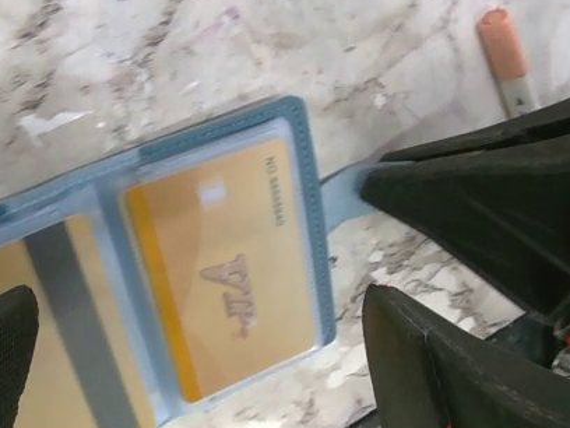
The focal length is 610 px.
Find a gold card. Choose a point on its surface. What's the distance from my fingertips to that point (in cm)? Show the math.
Where the fingertips would meet: at (199, 299), depth ≈ 14.9 cm
Gold card: at (213, 214), depth ≈ 19.2 cm
Ahead = object depth - fingertip depth = 19.2 - 14.9 = 4.3 cm
Right of the fingertips ≈ 0.2 cm
Down from the fingertips ≈ -2.1 cm
Distance = sqrt(ahead^2 + right^2 + down^2) = sqrt(4.3^2 + 0.2^2 + (-2.1)^2) = 4.8 cm
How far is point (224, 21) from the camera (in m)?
0.189
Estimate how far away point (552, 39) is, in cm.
28.5
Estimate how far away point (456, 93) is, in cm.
25.9
